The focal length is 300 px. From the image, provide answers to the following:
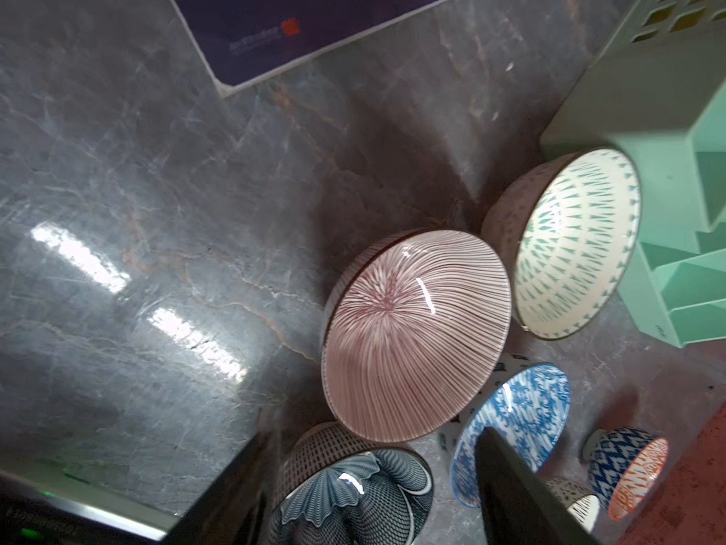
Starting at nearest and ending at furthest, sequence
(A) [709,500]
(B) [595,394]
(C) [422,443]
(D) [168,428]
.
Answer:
(D) [168,428], (C) [422,443], (B) [595,394], (A) [709,500]

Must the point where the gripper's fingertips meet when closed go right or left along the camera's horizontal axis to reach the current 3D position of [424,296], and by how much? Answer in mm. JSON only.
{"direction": "right", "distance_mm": 38}

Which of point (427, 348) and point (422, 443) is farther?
point (422, 443)

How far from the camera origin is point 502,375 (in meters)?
0.203

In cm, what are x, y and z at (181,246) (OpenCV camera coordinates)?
(-8.8, -1.2, 15.4)

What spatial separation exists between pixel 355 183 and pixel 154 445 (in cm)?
17.9

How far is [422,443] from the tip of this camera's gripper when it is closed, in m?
0.205

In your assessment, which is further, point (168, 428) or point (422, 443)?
point (422, 443)

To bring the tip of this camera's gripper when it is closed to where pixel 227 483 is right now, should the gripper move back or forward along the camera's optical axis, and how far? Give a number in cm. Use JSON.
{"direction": "back", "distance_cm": 2.1}

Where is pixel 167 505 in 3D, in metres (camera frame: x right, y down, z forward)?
(-0.118, 0.132, 0.191)

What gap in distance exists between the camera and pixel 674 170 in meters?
0.171

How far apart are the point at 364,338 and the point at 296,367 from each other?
1.84 inches

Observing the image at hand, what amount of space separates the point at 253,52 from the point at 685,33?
0.813ft

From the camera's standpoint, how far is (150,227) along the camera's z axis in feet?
0.480

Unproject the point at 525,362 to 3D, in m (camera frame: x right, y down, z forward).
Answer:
(0.115, 0.059, 0.212)

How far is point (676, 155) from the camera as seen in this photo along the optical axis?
6.38 inches

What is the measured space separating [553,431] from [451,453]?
11.3 centimetres

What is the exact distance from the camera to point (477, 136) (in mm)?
202

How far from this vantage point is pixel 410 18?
164mm

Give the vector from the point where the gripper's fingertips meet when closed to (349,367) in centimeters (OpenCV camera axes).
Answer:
(-1.2, 0.3, 8.6)

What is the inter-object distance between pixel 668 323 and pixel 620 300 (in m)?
0.046

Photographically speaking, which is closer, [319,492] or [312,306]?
[312,306]

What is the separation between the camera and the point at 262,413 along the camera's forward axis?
19.8cm

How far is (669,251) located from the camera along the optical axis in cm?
26.1

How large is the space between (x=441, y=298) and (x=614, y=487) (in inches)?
14.20

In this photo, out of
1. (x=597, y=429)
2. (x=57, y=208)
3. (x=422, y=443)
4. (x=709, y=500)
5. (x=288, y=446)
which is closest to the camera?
(x=57, y=208)

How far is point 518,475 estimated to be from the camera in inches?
2.79
